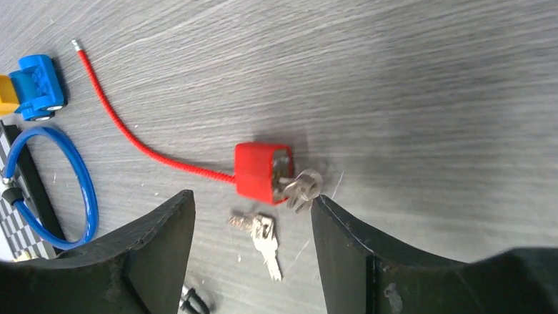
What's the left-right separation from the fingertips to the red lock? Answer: right: 0.5 centimeters
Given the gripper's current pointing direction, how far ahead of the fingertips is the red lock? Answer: about 3.1 centimeters
